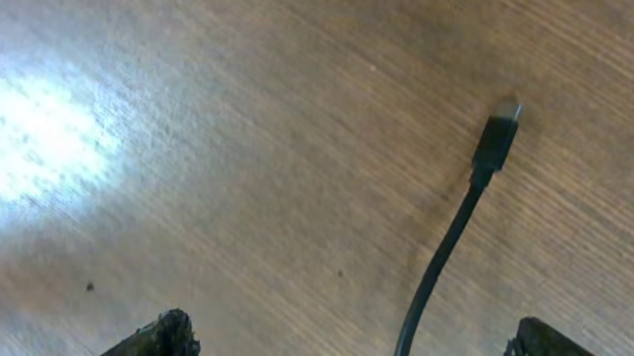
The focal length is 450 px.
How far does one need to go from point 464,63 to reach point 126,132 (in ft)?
0.47

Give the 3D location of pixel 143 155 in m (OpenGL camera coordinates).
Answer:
(-0.074, 0.010, -0.201)

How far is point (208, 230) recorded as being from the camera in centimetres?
19.2

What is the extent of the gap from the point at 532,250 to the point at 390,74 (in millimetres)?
82

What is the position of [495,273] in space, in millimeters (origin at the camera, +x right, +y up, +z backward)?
(64, -34, -156)

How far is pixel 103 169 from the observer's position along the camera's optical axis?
0.21 metres

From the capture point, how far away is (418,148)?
0.16m

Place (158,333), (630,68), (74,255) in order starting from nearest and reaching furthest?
(158,333) → (630,68) → (74,255)

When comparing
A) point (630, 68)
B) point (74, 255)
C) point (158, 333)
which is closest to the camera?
point (158, 333)

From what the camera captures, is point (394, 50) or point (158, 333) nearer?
point (158, 333)

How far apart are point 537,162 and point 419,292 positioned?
63mm

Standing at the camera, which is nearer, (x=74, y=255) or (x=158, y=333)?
(x=158, y=333)

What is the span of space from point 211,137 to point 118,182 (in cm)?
4.9

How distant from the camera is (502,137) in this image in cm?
15.2

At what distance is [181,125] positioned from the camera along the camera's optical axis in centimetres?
19.6

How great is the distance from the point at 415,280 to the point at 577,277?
5.6 cm

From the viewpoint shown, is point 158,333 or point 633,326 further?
point 633,326

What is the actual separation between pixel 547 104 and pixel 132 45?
0.563ft

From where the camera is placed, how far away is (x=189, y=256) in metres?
0.20

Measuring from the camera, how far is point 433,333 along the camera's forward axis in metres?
0.16

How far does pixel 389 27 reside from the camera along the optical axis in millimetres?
167

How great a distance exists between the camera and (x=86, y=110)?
0.690ft

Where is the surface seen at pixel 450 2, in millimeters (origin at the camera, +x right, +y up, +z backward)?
(49, 64, -160)
